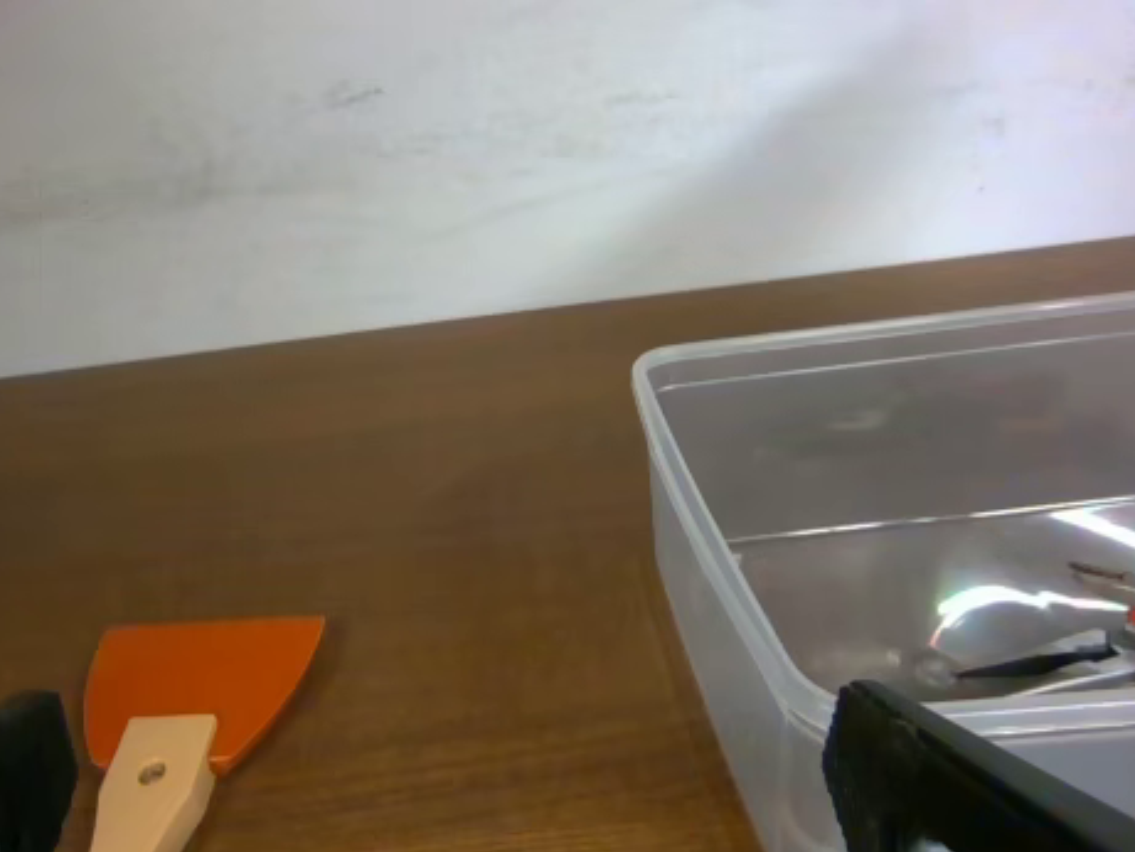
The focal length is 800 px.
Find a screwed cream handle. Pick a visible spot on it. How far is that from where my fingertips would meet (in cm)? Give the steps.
Where the fingertips would meet: at (448, 728), depth ~ 9.5 cm
Screwed cream handle: at (153, 796), depth ~ 26.8 cm
Forward = object depth - fingertip depth = 26.8 - 9.5 = 17.3 cm
Right of the fingertips ~ -10.1 cm
Down from the fingertips ~ 8.4 cm
Straight-line distance = sqrt(forward**2 + right**2 + down**2) = sqrt(17.3**2 + (-10.1)**2 + 8.4**2) = 21.7 cm
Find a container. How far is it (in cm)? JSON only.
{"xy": [904, 459], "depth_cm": 34.6}
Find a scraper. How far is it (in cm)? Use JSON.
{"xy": [193, 680], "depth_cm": 31.3}
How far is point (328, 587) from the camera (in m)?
0.374
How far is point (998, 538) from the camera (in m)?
0.349
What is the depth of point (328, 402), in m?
0.530
